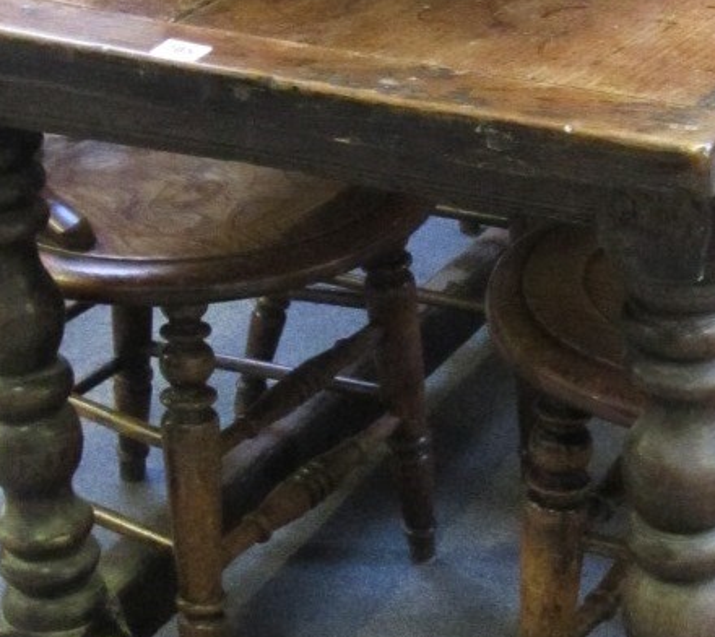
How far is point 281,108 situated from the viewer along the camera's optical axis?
4.61 feet

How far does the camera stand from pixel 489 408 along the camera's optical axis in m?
2.64

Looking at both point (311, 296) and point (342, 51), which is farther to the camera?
point (311, 296)

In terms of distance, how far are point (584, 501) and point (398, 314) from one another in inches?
18.1

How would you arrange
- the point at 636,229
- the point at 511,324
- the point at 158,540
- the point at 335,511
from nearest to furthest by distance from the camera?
1. the point at 636,229
2. the point at 511,324
3. the point at 158,540
4. the point at 335,511

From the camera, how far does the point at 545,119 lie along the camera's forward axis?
1305 mm

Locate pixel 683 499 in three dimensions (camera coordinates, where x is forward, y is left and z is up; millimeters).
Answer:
(1501, -247, -138)

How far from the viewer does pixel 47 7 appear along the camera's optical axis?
1.54 meters

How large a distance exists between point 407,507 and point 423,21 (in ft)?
3.10

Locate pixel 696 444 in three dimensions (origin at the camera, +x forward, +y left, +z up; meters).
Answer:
(1.49, -0.25, -0.09)

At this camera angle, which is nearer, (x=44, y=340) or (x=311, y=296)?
(x=44, y=340)

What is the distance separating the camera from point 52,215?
6.35 feet

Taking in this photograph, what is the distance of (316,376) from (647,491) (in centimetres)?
68

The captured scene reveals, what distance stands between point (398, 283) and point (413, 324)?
0.07 metres

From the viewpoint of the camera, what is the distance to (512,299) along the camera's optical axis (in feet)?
5.83

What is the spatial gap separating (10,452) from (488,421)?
35.2 inches

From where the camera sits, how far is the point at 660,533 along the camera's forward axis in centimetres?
154

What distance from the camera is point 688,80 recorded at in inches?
52.7

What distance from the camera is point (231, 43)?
145 centimetres

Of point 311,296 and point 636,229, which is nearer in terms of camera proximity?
point 636,229

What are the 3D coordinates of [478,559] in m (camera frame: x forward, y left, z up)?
(2.34, -0.14, -0.28)

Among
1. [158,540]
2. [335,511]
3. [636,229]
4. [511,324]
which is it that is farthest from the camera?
[335,511]

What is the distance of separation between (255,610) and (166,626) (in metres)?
0.10
